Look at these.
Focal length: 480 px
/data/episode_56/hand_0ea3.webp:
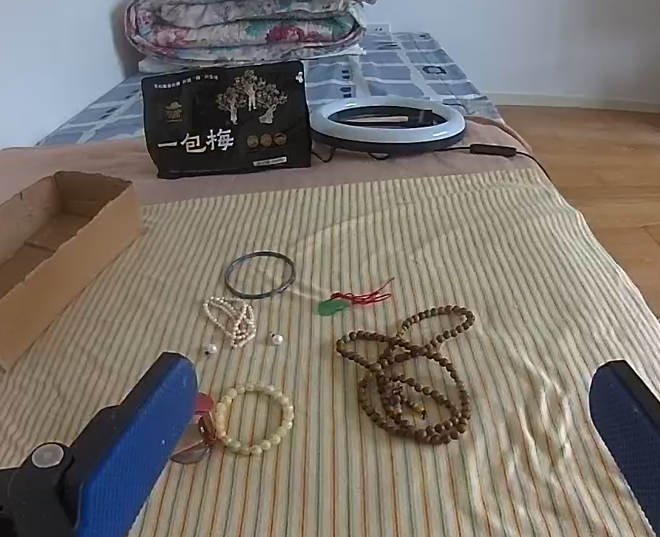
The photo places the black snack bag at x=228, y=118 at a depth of 62.0 cm.
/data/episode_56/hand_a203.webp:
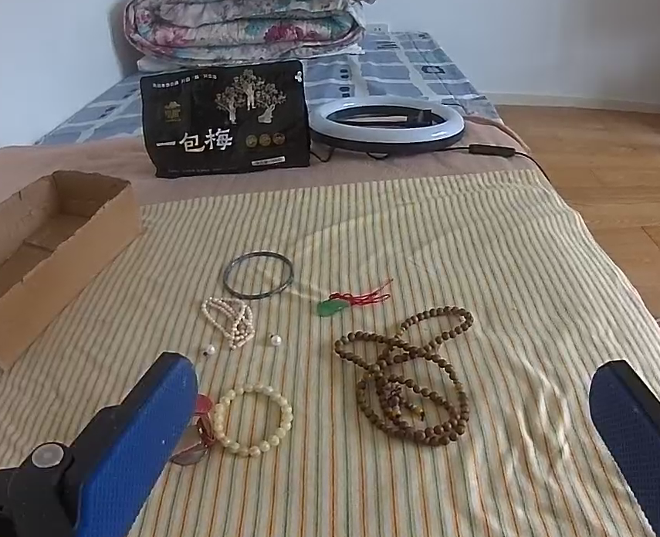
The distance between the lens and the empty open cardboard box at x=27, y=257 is 49.8 cm.
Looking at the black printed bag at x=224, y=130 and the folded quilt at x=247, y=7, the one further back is the folded quilt.
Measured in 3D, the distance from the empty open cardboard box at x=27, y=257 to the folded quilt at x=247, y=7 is 102.3 cm.
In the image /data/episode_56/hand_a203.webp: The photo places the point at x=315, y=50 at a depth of 127.9 cm.
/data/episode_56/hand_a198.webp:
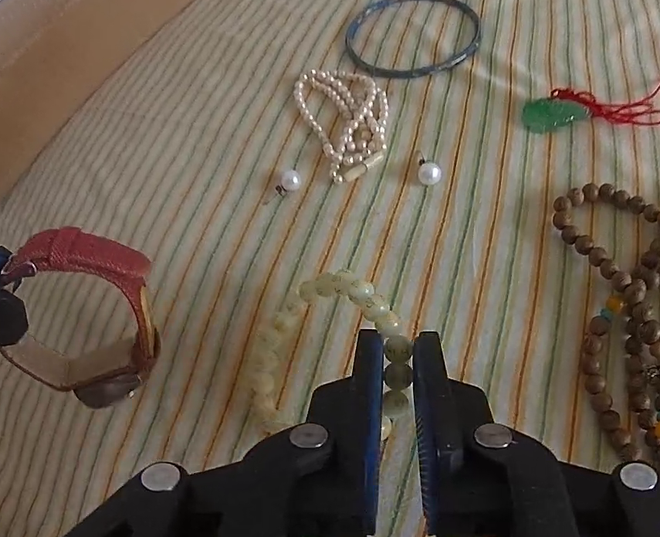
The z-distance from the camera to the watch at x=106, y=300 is 19.2 cm.
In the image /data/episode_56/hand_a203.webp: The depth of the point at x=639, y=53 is 161.6 cm.
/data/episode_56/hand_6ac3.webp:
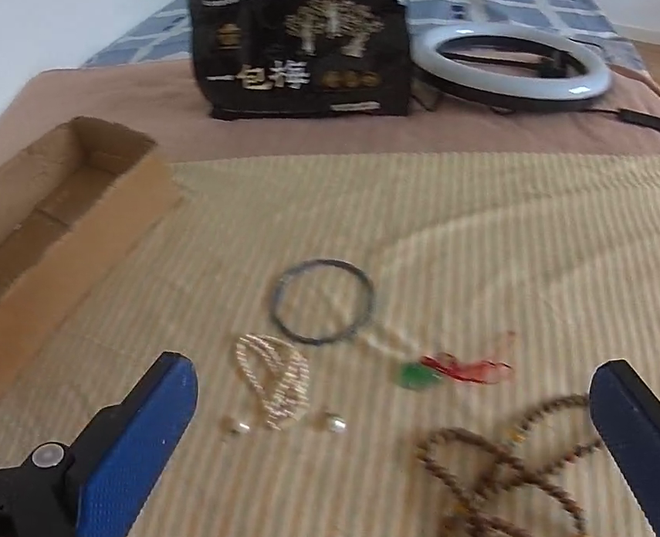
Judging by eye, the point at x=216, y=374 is 29.4 cm from the camera.
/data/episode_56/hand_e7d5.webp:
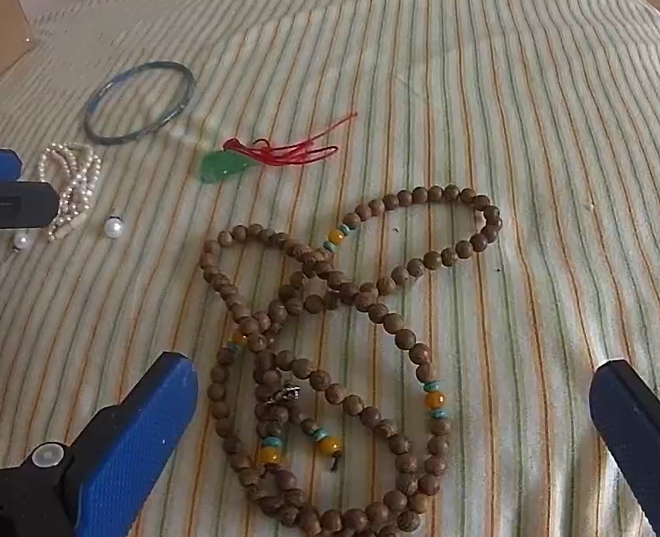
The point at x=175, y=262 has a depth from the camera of 18.7 cm.
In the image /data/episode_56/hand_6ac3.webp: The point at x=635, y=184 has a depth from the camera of 35.4 cm.
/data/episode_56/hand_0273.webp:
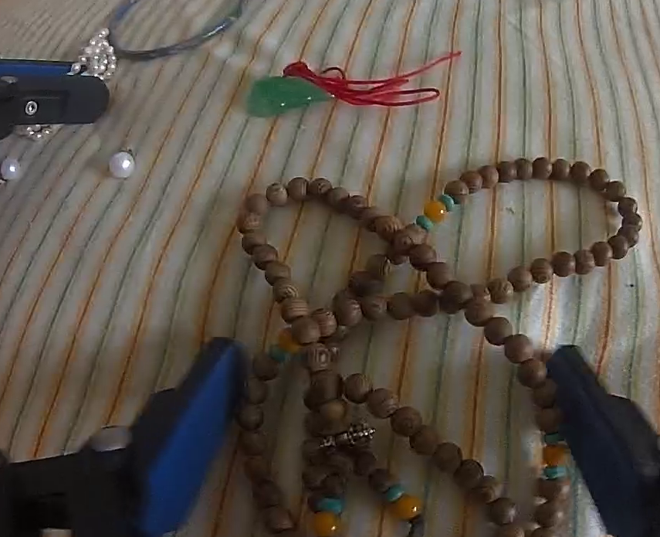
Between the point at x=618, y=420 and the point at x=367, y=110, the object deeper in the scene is the point at x=367, y=110.
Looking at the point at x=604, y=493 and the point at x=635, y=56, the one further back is the point at x=635, y=56.
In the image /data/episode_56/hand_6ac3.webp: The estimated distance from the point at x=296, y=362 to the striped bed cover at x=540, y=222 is 21.1 cm.
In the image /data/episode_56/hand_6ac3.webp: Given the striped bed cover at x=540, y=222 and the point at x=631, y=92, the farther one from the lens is the point at x=631, y=92.
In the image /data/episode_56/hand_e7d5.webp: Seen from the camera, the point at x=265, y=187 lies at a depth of 20.1 cm.
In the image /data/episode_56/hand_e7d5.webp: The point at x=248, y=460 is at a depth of 14.1 cm.
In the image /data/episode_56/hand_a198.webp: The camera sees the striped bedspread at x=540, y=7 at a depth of 20.3 cm.
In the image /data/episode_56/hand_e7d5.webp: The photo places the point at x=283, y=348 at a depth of 16.3 cm.
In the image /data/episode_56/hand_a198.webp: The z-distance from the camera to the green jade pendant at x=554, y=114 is 17.1 cm.
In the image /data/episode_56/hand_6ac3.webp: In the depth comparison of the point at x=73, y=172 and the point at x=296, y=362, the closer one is the point at x=296, y=362.
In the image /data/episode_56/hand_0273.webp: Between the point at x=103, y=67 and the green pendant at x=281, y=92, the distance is 8.3 cm.
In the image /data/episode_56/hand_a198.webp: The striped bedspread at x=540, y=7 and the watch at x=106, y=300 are 25.5 cm apart.
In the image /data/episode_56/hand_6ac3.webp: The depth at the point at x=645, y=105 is 45.6 cm.
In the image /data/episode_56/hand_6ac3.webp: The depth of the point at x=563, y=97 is 42.8 cm.
